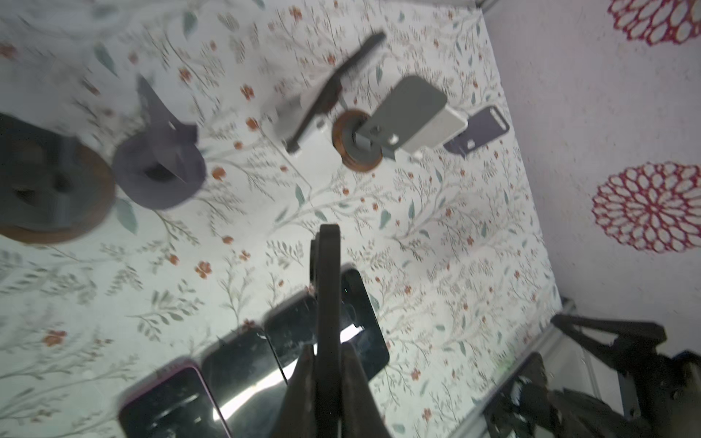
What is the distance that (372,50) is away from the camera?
0.615 feet

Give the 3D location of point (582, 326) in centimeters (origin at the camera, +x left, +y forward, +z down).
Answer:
(-27.4, 26.5, 11.1)

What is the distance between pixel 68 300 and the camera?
0.226 m

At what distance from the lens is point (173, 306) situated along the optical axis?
0.857 ft

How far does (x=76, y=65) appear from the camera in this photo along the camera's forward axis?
245 mm

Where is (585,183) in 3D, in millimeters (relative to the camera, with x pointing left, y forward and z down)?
(-581, 554, -72)

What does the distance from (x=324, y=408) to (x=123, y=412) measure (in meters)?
0.273

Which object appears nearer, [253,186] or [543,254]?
[253,186]

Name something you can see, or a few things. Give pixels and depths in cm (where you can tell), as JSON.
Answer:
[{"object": "empty purple stand", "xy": [159, 171]}, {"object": "empty wooden-based phone stand", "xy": [49, 190], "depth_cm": 17.9}]

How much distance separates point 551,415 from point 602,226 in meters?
0.401

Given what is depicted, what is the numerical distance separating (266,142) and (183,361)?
0.833 feet

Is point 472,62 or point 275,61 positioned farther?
point 472,62

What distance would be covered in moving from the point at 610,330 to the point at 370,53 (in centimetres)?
34.9

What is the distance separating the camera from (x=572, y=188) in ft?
1.888

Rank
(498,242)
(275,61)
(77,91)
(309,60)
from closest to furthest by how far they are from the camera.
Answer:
(77,91) → (275,61) → (309,60) → (498,242)

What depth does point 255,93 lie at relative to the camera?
0.322 metres

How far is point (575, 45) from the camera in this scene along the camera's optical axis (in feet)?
1.678

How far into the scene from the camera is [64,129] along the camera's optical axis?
23.6cm
